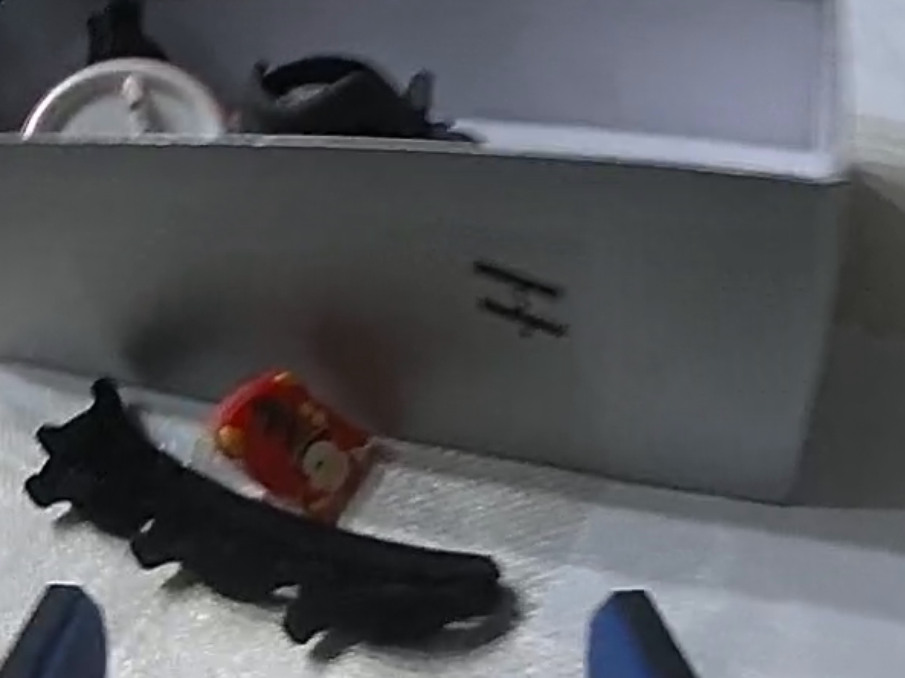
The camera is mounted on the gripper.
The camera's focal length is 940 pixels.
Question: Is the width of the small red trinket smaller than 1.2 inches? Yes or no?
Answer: yes

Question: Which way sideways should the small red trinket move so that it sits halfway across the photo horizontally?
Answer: right

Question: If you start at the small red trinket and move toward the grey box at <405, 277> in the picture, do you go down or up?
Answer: up

